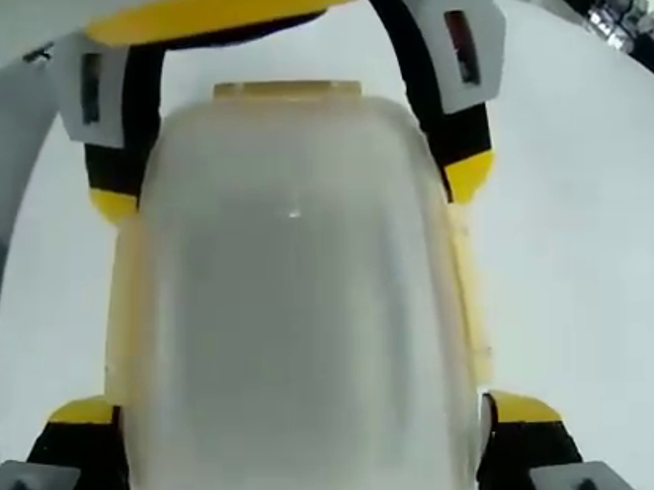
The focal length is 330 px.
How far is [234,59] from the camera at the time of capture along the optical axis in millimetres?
240

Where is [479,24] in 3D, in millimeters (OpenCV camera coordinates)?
(40, -56, 65)

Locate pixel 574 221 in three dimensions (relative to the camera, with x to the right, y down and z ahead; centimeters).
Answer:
(19.9, -1.8, 21.3)

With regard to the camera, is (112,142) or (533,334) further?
(533,334)

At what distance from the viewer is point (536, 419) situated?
0.076 meters

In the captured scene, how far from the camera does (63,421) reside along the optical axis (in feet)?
0.205

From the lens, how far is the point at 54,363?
14.0cm

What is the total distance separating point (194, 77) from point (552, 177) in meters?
0.303

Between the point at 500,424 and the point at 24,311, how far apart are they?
0.256 m

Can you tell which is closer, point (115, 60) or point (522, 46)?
point (115, 60)

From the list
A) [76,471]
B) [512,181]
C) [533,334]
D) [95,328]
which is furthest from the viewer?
[512,181]

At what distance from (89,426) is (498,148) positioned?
0.288m

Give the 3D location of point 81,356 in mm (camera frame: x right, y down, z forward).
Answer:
(-139, 65, 145)

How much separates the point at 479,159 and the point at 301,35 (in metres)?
0.235

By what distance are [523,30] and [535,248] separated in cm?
35.6

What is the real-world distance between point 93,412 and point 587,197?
347 millimetres

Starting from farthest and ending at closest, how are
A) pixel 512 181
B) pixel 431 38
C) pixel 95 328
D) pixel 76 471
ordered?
pixel 512 181, pixel 95 328, pixel 431 38, pixel 76 471

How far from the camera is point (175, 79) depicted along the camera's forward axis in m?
0.226

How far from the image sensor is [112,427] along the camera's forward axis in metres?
0.068

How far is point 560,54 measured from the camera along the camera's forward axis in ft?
1.078

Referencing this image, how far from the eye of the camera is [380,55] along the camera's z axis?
257mm

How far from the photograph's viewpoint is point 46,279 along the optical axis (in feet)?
0.515

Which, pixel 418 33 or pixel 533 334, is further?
pixel 533 334
